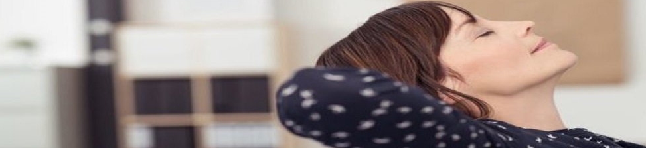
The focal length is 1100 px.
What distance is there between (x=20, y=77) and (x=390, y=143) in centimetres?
460

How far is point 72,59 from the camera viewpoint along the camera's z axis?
599 centimetres

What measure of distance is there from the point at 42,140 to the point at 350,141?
4592 millimetres

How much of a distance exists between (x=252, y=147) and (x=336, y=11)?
2.52 ft

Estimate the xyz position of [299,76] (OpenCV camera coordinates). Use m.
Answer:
(-0.02, 0.00, 0.79)

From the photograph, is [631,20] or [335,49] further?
[631,20]

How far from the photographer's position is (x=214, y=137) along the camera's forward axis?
519cm

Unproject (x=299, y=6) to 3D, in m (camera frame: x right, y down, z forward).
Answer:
(-0.11, -0.32, 5.32)

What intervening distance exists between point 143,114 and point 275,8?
0.81 meters

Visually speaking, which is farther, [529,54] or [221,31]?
[221,31]

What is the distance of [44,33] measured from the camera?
5946 mm

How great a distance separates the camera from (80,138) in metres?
5.49

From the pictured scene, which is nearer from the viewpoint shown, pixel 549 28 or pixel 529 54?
pixel 529 54

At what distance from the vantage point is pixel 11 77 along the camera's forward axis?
5.19m

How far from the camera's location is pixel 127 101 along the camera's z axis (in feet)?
17.2

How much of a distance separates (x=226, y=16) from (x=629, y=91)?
193 centimetres

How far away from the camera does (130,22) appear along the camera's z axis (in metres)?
5.44

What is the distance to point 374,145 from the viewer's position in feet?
2.68

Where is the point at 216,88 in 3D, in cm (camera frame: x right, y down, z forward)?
(-50, 7, 516)

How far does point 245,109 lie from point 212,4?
0.52 m

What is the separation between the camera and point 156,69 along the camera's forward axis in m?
5.16
